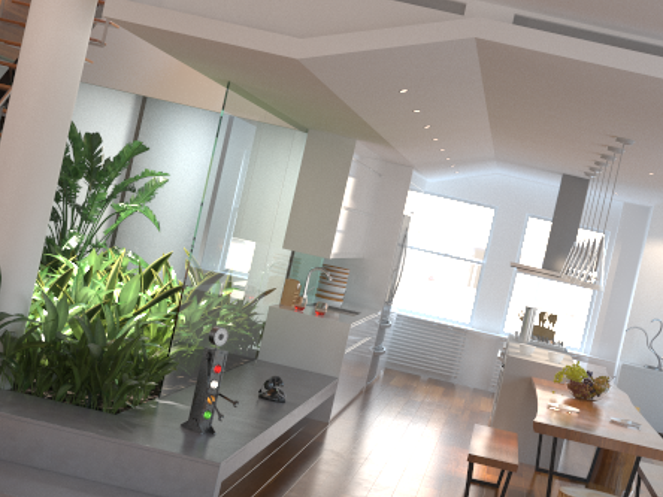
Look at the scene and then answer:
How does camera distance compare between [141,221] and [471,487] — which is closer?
[471,487]

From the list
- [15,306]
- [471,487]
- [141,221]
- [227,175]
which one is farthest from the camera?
[141,221]

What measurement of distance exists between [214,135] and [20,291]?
446 centimetres

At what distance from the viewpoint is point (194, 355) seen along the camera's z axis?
852 centimetres

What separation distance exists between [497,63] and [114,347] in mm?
2514

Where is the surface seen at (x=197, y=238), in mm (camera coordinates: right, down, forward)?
(-775, -60, 7888)

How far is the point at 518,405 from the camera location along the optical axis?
1068cm

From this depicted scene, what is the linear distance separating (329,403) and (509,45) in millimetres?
5455

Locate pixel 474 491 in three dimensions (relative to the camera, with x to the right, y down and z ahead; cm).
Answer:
(97, 166, 898)

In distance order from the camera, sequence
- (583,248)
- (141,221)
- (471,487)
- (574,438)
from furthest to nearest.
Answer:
1. (141,221)
2. (583,248)
3. (471,487)
4. (574,438)

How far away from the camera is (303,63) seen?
5.96 m

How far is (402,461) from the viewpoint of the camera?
9573 mm

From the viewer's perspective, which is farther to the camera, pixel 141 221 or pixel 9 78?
pixel 141 221

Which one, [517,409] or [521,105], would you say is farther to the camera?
[517,409]

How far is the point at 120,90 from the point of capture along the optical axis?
11.5 meters

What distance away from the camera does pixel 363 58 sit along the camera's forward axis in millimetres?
5997

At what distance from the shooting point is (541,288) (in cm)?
1558

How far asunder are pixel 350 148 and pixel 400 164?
257 centimetres

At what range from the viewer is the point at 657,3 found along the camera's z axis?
500cm

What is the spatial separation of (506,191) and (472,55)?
9.41 m

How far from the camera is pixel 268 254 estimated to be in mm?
10231

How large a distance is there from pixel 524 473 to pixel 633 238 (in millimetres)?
5791

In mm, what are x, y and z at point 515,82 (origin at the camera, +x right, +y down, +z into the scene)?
(967, -870, 6894)
